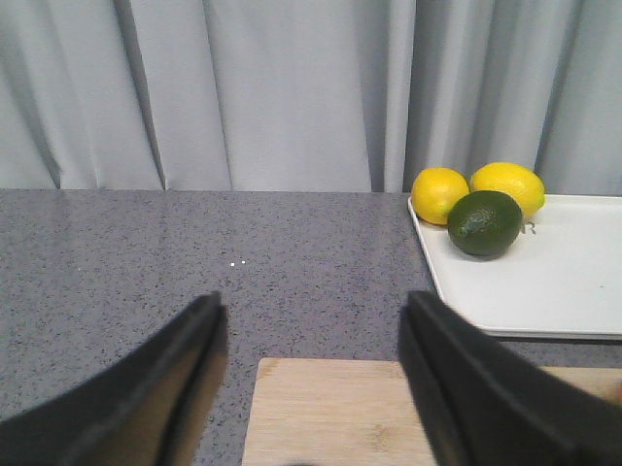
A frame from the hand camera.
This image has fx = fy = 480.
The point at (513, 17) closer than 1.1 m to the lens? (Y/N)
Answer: Y
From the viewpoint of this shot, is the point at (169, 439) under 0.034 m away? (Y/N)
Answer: N
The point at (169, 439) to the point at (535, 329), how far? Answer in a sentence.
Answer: In the real scene, the point at (169, 439) and the point at (535, 329) are separated by 0.367 m, point to point.
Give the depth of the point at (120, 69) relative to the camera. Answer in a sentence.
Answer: By my estimate, the point at (120, 69) is 0.564 m from the camera.
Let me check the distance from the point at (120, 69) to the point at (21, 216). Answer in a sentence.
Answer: A string stretched from the point at (120, 69) to the point at (21, 216) would measure 0.210 m.
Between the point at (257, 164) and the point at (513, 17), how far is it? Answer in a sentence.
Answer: Measured point to point, the point at (513, 17) and the point at (257, 164) are 0.368 m apart.
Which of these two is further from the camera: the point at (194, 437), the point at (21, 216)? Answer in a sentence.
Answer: Between the point at (21, 216) and the point at (194, 437), the one that lies farther from the camera is the point at (21, 216).
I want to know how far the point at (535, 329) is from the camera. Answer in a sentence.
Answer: The camera sees the point at (535, 329) at a depth of 0.383 m.
